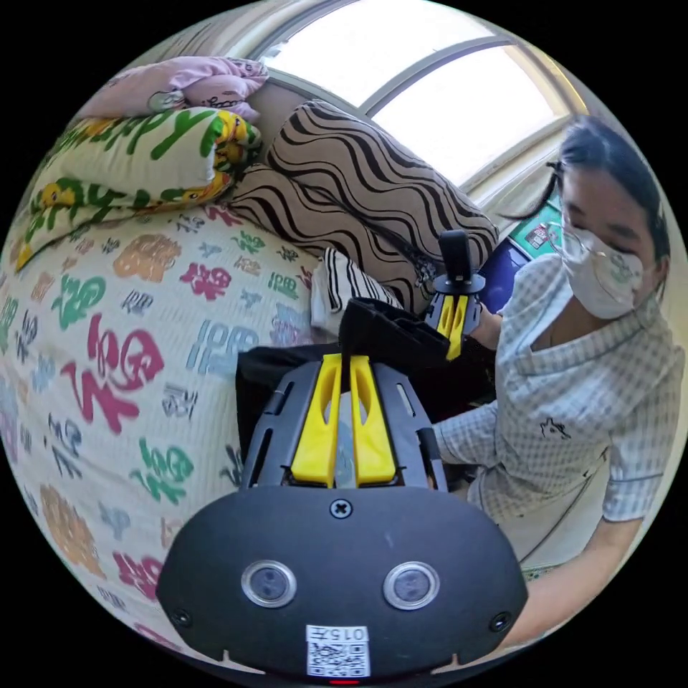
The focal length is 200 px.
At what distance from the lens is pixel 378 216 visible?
2.407ft

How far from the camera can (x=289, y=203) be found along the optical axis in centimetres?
65.3

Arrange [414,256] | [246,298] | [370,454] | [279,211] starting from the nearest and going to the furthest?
[370,454] → [246,298] → [279,211] → [414,256]

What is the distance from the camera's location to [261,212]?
649 mm

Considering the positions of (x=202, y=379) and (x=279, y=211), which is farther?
(x=279, y=211)

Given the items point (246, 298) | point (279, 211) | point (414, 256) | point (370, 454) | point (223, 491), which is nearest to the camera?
point (370, 454)

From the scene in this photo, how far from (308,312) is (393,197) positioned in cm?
59.1

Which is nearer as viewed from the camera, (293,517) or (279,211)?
(293,517)

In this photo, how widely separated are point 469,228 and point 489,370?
0.74m

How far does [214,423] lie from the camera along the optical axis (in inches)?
13.07

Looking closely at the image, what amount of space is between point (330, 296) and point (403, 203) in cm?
54.8

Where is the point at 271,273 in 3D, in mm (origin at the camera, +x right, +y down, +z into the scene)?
(-253, -263, 623)

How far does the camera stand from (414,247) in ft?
2.77

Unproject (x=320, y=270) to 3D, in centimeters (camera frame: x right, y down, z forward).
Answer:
(-8.6, -27.3, 64.6)

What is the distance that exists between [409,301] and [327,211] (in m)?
0.61

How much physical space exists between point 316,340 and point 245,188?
27.24 inches

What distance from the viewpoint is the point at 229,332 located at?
439 mm

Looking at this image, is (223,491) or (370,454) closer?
(370,454)

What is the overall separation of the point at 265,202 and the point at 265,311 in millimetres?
490

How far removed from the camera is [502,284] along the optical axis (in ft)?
2.55

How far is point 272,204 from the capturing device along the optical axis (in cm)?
63.8

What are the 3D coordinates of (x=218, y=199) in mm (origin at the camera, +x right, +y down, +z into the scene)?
(-537, -635, 591)

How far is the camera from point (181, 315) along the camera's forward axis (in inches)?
14.61
